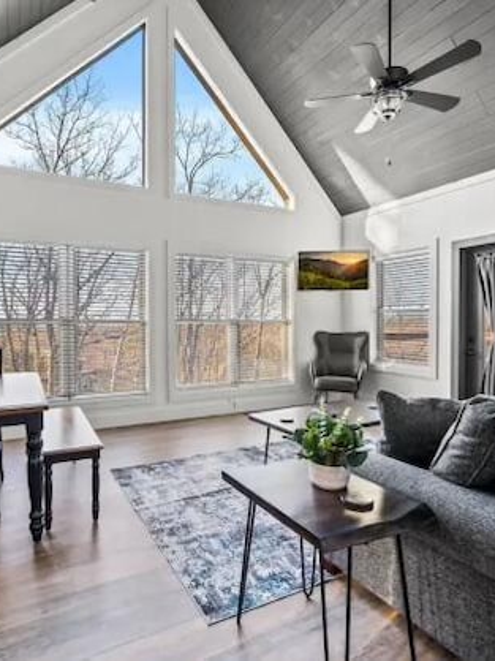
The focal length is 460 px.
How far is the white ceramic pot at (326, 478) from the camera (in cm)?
176.3
